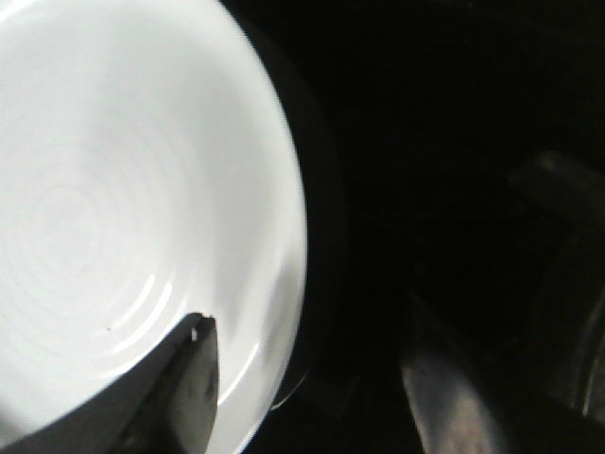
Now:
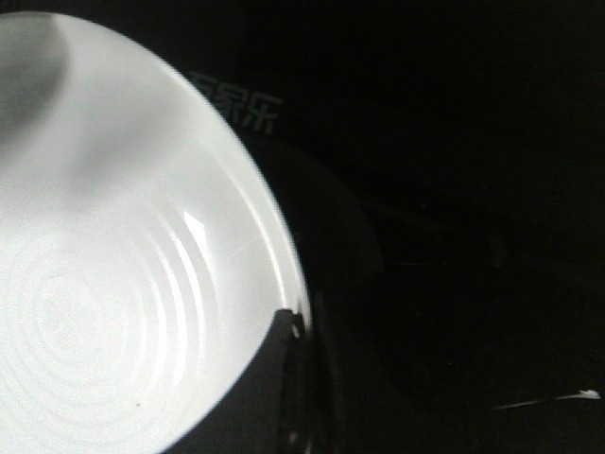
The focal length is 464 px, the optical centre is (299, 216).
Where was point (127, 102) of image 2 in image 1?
out of view
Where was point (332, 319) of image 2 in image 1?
on the gripper
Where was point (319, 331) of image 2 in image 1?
on the gripper
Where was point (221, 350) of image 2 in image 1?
out of view
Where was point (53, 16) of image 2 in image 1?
out of view
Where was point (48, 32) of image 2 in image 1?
out of view
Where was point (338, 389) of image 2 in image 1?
on the gripper
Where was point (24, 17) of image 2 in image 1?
out of view
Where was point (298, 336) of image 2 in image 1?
on the gripper
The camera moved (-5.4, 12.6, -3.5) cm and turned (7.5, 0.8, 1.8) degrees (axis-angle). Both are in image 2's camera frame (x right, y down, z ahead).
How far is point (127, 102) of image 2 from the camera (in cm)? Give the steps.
Match in image 1: out of view, so can't triangulate
Estimated depth ≈ 15.3 cm
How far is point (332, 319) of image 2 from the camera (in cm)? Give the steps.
Match in image 1: it moves with the camera, so can't triangulate
Estimated depth ≈ 9.6 cm
